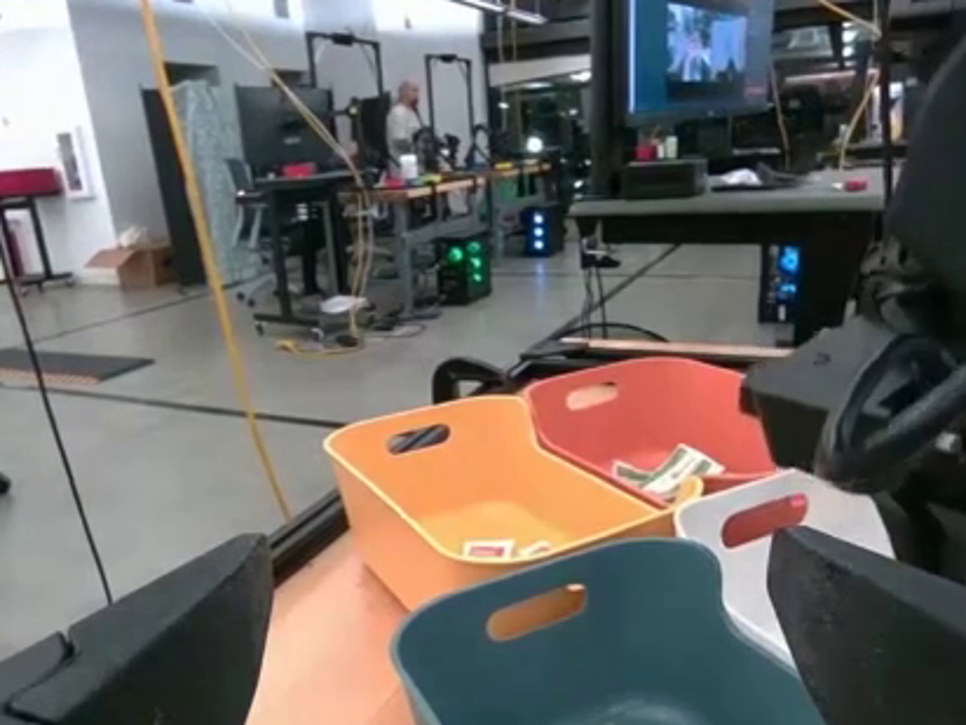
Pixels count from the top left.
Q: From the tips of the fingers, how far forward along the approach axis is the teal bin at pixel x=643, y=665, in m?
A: 0.185
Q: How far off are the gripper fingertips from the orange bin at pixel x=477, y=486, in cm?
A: 42.2
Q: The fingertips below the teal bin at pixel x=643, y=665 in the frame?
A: no
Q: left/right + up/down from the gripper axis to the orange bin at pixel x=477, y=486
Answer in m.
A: right 0.011, down 0.167
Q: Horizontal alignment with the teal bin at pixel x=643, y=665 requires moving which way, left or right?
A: right
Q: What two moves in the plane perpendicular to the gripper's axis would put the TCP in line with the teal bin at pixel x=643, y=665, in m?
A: right 0.078, down 0.161
